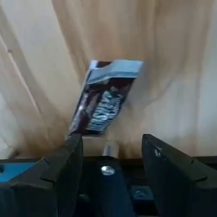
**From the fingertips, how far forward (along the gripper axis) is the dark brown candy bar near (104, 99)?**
2.3 cm.

